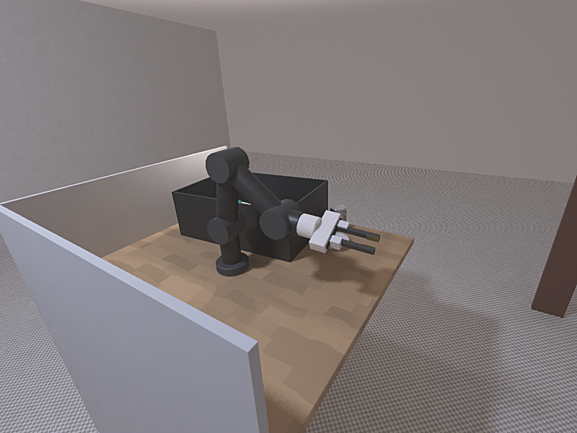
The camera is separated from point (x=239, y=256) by 3.7 feet.
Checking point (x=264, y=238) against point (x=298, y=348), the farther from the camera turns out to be point (x=264, y=238).
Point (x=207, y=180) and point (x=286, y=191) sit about 1.4 feet from each other.
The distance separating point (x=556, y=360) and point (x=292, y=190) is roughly 5.7 feet.
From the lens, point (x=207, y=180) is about 5.0 feet away.
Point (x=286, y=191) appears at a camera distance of 5.0 feet.
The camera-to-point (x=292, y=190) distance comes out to 4.9 feet.
